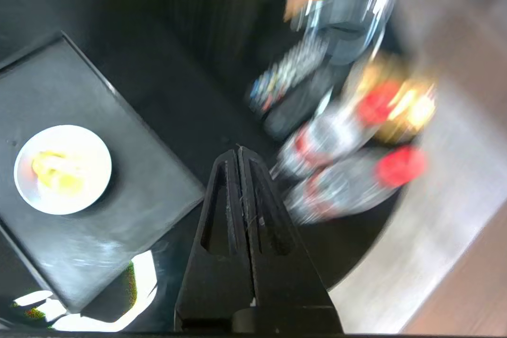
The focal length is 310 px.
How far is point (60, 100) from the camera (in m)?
0.475
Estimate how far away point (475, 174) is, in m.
1.076
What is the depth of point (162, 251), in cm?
43.9
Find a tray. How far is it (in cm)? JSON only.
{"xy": [45, 90], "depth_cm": 47.5}
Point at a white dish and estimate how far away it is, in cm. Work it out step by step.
Pixel: (68, 140)
Endpoints: (13, 169), (111, 169)
Size in pixels = 111 - 13 = 98 px
Actual size ≈ 12.5 cm
Distance = focal length * actual size / size in pixels = 310 * 12.5 / 98 = 39.5 cm
